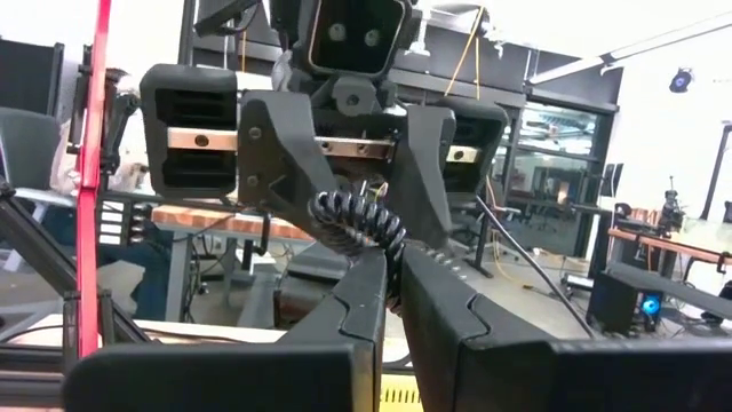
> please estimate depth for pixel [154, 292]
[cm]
Pixel [154, 292] sits about 145.4 cm away.
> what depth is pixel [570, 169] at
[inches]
Around 196.0 in.
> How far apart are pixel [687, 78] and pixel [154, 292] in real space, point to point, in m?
approx 5.913 m
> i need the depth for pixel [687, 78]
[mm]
Approximately 4456 mm.
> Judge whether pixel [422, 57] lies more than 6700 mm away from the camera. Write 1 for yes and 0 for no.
0
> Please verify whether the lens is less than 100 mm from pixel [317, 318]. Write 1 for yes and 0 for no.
1
